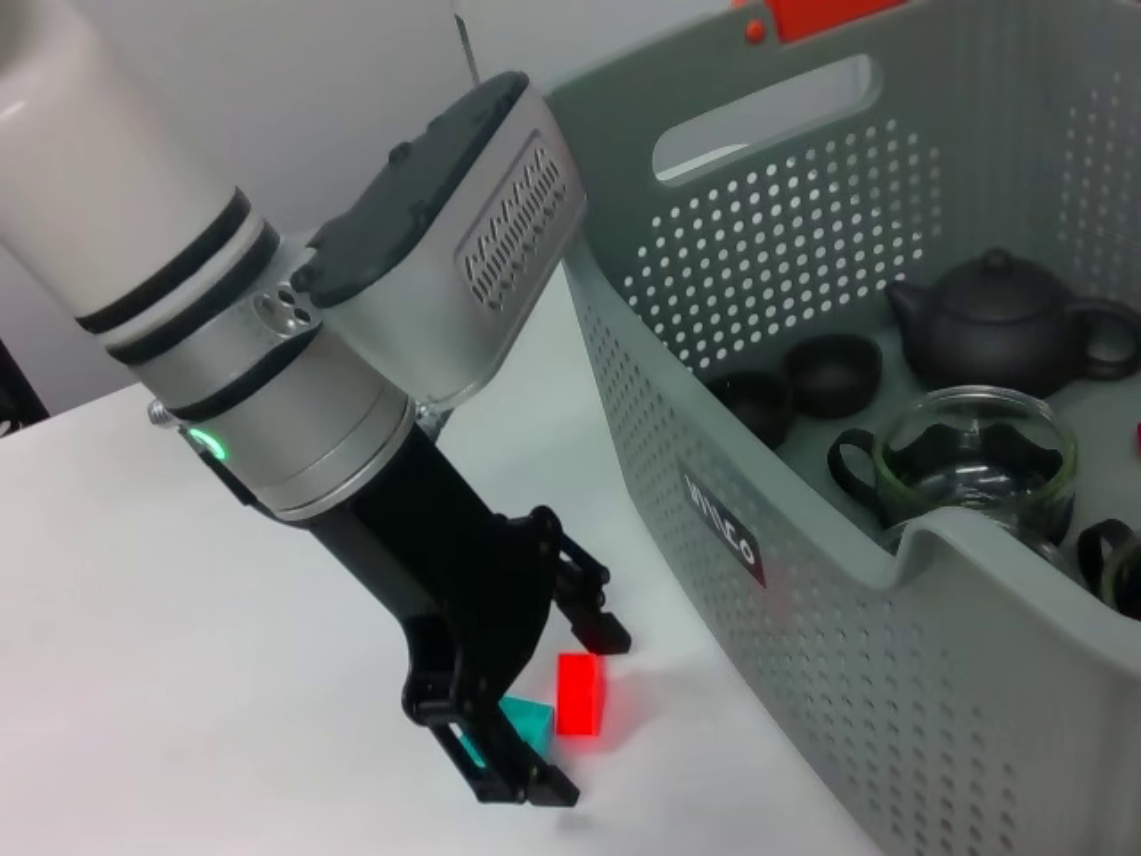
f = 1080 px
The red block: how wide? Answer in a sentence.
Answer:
It measures about 0.018 metres.
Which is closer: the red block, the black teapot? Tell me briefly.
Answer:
The red block, I think.
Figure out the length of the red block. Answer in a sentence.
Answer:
That's around 0.031 metres.
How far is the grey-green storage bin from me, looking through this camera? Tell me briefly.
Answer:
0.309 metres from the camera.
